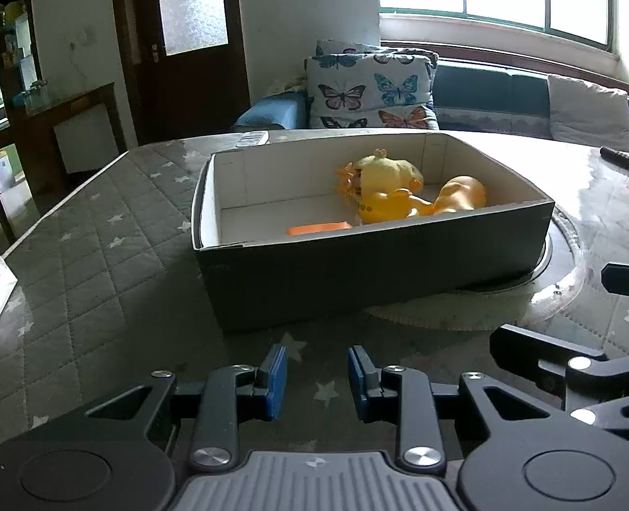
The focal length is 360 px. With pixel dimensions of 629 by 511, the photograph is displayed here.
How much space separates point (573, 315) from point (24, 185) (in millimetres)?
4140

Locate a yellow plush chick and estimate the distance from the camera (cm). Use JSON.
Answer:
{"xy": [388, 172], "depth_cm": 34.6}

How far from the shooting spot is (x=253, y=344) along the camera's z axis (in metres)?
0.242

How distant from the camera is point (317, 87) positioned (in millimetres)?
1594

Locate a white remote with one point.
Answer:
(252, 138)

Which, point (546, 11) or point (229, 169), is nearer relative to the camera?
point (229, 169)

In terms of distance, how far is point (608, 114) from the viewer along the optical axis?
1423 mm

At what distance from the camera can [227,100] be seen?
7.021 feet

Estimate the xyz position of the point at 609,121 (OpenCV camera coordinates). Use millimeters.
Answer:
(1676, -778, 1430)

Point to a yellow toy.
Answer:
[388,211]

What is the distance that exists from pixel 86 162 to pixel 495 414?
295.0cm

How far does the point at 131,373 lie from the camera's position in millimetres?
223

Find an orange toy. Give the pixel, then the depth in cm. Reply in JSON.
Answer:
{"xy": [461, 194], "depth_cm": 30.4}

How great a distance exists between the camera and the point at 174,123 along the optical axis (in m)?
2.275

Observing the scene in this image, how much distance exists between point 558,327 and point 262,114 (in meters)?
1.313

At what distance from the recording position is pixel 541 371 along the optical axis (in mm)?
99

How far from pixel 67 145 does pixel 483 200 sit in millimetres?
2913

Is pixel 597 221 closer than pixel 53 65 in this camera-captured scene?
Yes

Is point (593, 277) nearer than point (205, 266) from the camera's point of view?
No

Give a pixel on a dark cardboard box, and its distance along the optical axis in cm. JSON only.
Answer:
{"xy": [364, 274], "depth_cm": 24.0}

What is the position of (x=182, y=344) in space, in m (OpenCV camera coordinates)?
(-0.097, 0.065, 0.245)

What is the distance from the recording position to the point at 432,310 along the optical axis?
256 millimetres
